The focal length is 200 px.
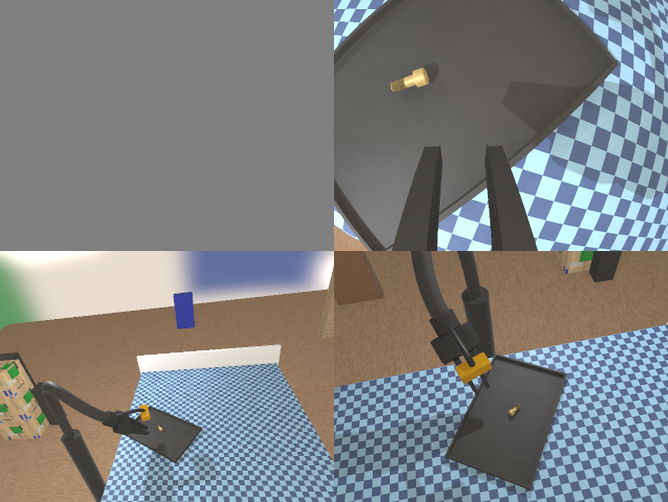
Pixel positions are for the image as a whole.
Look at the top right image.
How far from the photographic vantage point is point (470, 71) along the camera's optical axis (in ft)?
0.55

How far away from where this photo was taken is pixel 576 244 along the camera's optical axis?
16.9 cm

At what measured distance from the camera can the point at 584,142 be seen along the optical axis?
176 millimetres

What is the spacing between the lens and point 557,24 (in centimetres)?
17.8

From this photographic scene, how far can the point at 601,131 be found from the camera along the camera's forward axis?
0.18 metres

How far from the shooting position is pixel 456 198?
0.16 metres

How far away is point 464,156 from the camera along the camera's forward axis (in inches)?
6.39

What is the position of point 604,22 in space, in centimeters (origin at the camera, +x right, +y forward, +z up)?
(12.4, 18.8, 11.6)

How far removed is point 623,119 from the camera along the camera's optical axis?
0.595 feet

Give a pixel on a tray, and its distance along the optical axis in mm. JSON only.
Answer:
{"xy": [470, 98], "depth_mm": 166}

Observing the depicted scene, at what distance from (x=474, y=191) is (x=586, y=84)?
0.14m

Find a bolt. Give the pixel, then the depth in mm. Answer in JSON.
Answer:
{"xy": [411, 80], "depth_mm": 150}

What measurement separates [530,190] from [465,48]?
0.14 m

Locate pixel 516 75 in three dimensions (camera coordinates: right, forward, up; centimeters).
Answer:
(1.4, 17.1, 4.3)
